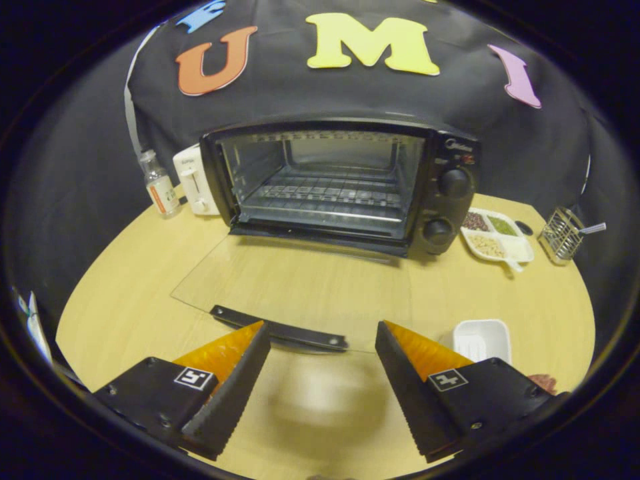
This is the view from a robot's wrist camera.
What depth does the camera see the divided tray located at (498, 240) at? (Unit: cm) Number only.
28.4
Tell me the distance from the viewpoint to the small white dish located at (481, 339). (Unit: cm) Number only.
16.1
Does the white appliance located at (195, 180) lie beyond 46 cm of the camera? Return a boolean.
false
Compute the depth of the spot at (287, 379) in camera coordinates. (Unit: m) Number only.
0.163
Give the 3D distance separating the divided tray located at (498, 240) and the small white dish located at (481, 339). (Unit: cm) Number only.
22.5
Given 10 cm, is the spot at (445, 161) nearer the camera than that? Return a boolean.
false
